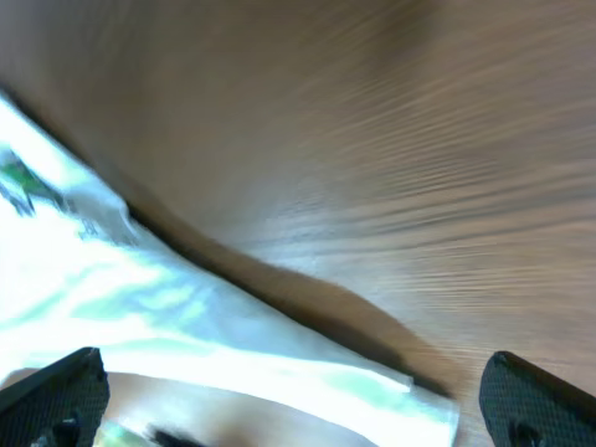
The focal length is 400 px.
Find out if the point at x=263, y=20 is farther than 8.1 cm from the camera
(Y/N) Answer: Y
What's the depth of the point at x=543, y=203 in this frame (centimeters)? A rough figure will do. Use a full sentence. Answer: The camera sees the point at x=543, y=203 at a depth of 16 cm.
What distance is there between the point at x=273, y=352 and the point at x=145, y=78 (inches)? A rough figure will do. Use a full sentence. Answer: The vector from the point at x=273, y=352 to the point at x=145, y=78 has a length of 8 in.
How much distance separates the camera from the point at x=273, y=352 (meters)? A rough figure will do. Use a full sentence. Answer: In camera coordinates, the point at x=273, y=352 has a depth of 0.30 m.
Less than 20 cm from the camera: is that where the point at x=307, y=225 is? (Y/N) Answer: N
